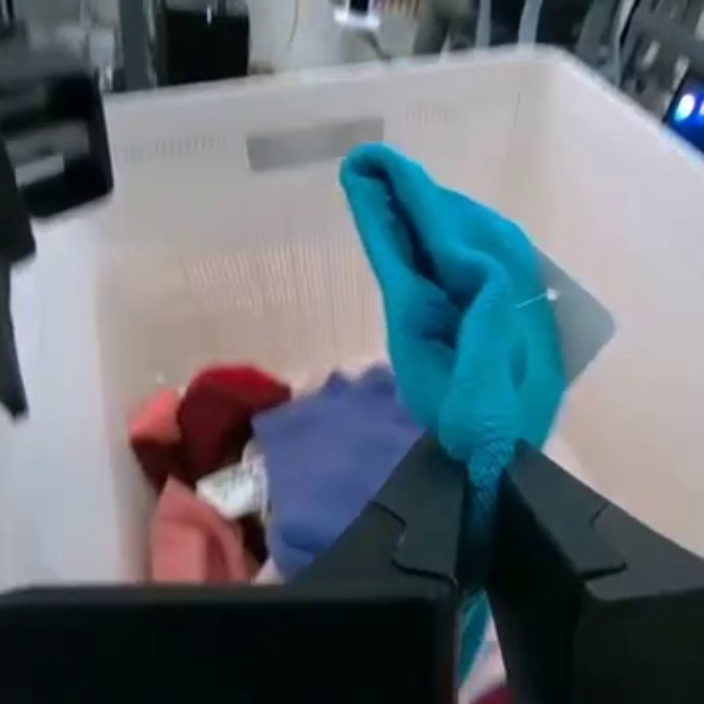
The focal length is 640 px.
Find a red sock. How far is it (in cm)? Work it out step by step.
Position in the image: (235, 392)
Opposite edges: (181, 461), (255, 370)
Apparent size = sqrt((255 - 181)^2 + (461 - 370)^2) = 117 px
Physical size ≈ 6.1 cm
Distance = focal length * physical size / apparent size = 640 * 6.1 / 117 = 33.4 cm
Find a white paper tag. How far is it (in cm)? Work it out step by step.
Position in the image: (231, 487)
Opposite edges: (211, 505), (264, 478)
Apparent size = sqrt((264 - 211)^2 + (505 - 478)^2) = 59 px
Physical size ≈ 2.4 cm
Distance = focal length * physical size / apparent size = 640 * 2.4 / 59 = 26.0 cm
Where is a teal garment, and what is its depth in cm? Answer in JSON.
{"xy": [452, 255], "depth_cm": 10.8}
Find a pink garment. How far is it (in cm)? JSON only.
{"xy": [200, 556], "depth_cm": 25.4}
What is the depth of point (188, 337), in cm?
41.3
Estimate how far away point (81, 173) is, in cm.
22.2
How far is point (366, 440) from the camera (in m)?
0.28
